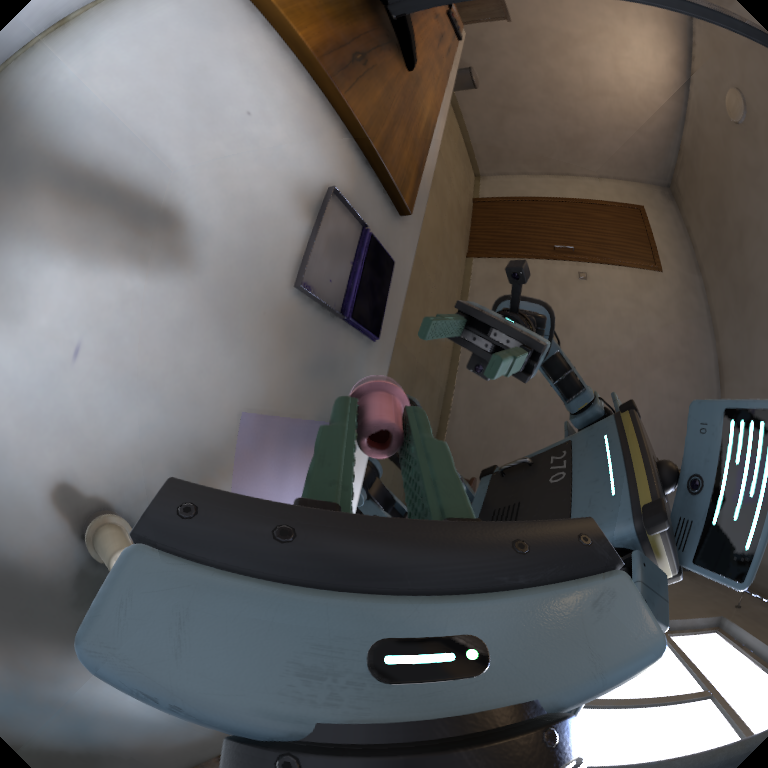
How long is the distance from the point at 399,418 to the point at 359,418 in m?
0.02

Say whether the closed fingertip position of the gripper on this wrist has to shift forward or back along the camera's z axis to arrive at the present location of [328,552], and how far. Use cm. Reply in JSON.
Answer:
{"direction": "back", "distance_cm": 10.0}

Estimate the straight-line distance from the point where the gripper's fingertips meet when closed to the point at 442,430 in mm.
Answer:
2520

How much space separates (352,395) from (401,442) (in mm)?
35

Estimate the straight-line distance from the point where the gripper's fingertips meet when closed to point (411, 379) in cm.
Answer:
182.7

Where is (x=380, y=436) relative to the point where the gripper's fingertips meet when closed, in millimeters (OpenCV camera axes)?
(1, 6, -15)

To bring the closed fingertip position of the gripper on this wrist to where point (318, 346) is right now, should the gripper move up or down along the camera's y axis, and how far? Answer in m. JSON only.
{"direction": "up", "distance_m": 0.053}

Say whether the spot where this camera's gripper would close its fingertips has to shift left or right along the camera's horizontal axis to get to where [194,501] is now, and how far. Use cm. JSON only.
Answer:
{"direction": "left", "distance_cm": 3.6}

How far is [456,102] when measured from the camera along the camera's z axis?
230.2 centimetres

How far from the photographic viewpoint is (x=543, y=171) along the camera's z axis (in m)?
2.85

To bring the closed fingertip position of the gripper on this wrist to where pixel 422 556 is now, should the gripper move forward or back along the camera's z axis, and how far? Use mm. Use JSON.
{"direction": "back", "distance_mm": 97}

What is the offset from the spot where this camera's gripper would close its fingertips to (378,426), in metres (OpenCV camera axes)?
(0.001, 0.000, -0.023)

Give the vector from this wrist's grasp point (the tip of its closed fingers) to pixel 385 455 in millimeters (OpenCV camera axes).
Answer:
(4, 14, -18)

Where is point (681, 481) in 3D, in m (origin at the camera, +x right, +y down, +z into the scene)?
(0.556, 0.182, 0.378)

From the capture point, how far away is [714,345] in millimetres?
1682

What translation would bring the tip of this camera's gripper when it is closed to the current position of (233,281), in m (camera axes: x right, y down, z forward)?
(-0.103, -0.089, 0.044)

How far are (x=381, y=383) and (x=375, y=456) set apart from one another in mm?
36

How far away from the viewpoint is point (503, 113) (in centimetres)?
227.6

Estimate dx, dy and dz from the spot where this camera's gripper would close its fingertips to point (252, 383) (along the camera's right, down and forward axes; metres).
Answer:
(-0.097, -0.017, 0.073)

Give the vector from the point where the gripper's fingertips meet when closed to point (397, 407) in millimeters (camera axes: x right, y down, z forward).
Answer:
(9, -6, -6)
